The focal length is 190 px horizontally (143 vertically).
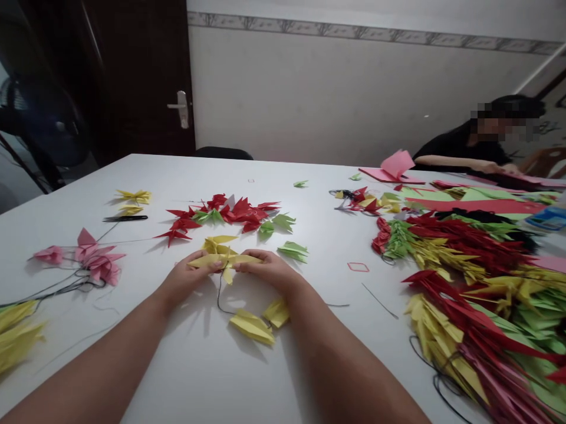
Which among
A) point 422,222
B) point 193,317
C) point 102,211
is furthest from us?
point 422,222

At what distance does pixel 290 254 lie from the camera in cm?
41.9

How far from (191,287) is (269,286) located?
13.5 centimetres

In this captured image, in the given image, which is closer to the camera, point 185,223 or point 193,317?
point 193,317

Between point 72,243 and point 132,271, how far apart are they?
183 mm

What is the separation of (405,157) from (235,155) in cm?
94.4

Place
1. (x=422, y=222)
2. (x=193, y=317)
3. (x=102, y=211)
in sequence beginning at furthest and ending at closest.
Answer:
(x=422, y=222) → (x=102, y=211) → (x=193, y=317)

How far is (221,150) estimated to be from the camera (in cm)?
134.3

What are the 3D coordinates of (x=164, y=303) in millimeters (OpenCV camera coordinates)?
(-163, 170, 227)

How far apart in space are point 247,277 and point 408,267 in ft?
1.155

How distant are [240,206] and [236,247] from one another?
0.169 meters

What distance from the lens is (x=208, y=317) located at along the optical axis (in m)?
0.264

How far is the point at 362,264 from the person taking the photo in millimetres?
448

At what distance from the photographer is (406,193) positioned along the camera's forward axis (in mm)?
944

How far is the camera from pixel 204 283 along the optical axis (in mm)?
308

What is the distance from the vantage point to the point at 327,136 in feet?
6.484

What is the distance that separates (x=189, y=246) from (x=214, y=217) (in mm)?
125

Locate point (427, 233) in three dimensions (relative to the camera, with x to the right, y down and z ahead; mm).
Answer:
(328, 67, 539)

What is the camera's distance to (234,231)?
451 mm

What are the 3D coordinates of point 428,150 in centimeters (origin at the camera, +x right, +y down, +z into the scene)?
(97.6, -57.1, 160.2)

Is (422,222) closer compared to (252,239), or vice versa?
(252,239)

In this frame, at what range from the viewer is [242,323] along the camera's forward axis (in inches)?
10.10

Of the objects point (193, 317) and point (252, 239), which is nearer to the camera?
point (193, 317)
